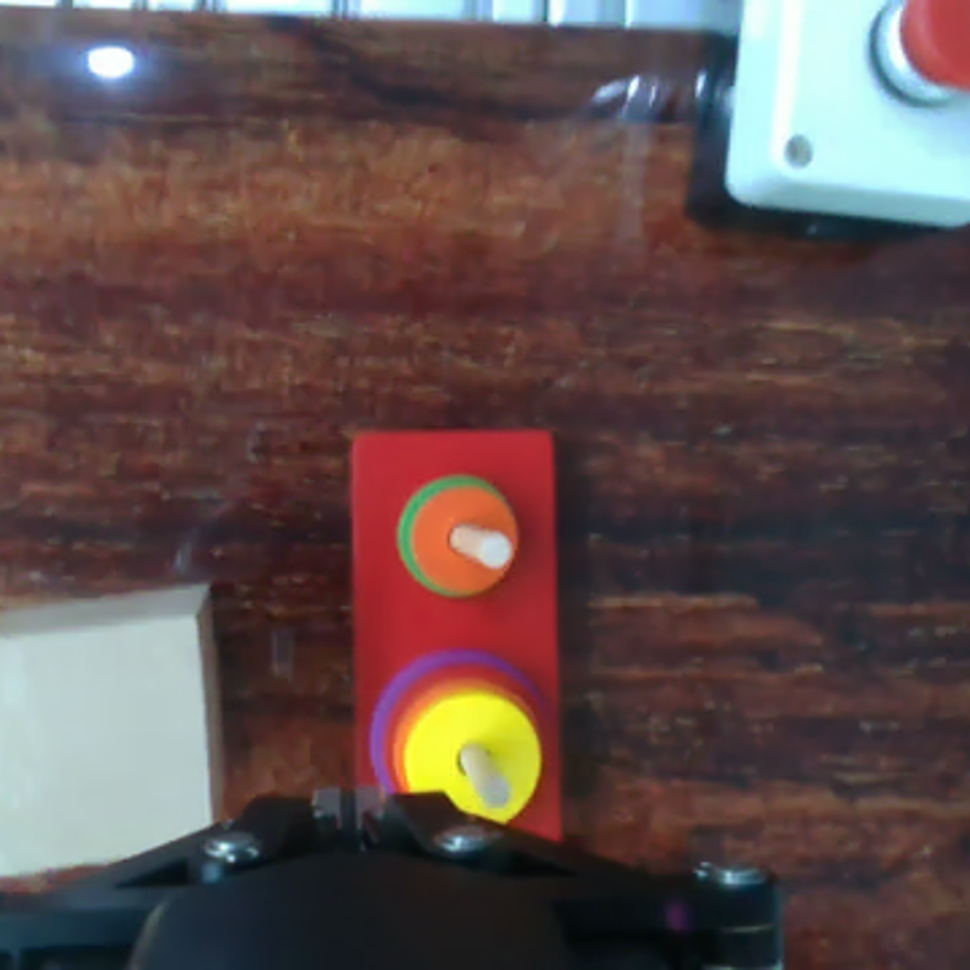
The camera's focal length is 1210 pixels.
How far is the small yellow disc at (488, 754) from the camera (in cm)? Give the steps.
Physical size ≈ 3.6 cm
Endpoints: (414, 725), (539, 775)
Size in the image = √((539 - 414)² + (775 - 725)²) = 135 px
Depth = focal length · physical size / size in the image = 1210 · 3.6 / 135 = 32.3 cm
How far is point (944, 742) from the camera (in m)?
0.380
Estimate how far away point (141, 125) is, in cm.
35.7
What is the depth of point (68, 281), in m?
0.355
